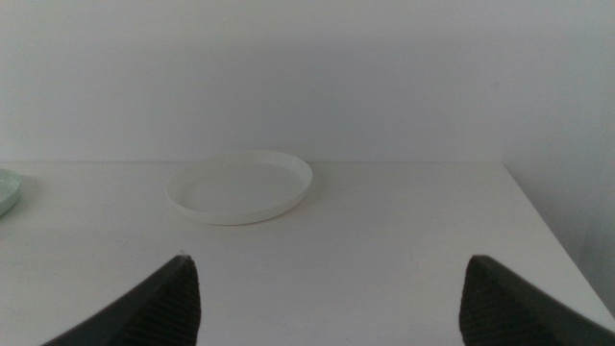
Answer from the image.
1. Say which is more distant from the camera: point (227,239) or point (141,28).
point (141,28)
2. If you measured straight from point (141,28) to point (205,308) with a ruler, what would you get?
398 mm
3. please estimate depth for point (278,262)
430 mm
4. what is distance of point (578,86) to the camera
572 mm
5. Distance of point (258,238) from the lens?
471 mm
